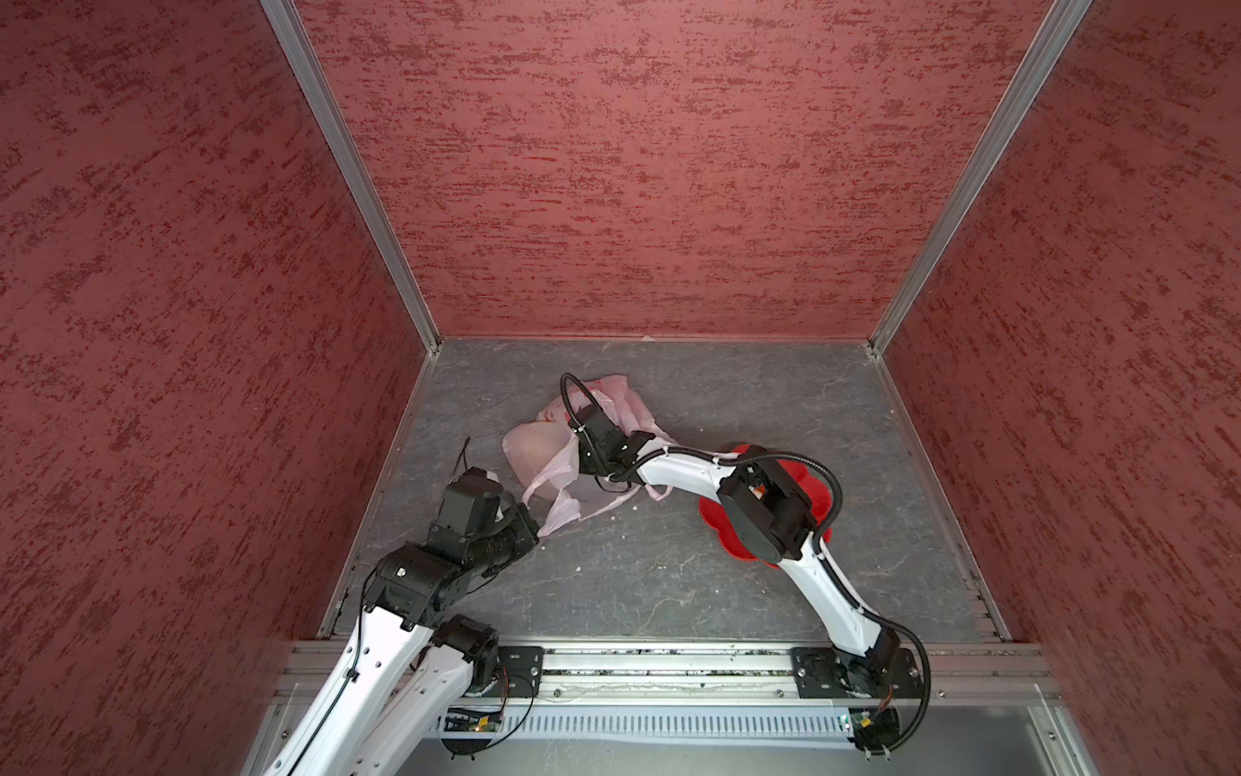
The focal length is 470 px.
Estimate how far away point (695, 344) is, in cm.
123.7
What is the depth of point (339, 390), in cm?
89.0
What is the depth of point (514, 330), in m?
1.262
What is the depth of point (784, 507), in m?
0.605
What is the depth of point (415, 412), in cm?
113.5
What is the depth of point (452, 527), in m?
0.543
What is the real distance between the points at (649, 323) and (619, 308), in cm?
9.4
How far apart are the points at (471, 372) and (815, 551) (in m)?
0.893
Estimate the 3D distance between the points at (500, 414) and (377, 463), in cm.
28.0
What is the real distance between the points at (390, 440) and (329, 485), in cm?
23.7
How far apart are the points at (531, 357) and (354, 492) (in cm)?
49.0
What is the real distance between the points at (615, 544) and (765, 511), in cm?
39.6
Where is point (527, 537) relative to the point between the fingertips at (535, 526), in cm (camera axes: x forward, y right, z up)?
-10.7, 1.1, 1.6
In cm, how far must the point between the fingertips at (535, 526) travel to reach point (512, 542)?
10.9
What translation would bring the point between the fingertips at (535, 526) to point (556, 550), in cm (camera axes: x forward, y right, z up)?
13.3, 1.1, -8.7
